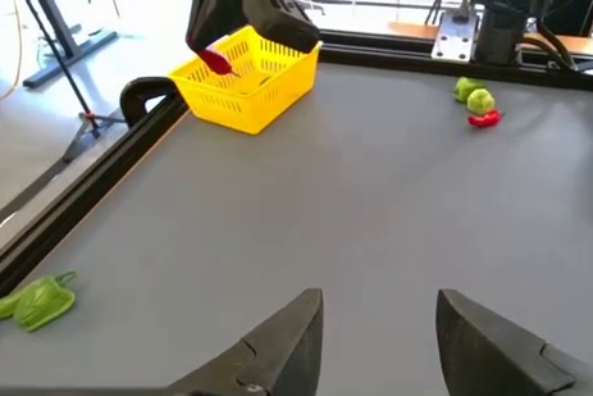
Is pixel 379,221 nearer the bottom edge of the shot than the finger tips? No.
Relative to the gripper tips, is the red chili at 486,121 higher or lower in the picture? Higher.
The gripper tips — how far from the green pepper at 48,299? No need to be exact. About 11 inches.
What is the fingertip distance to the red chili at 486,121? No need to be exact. About 16 inches.
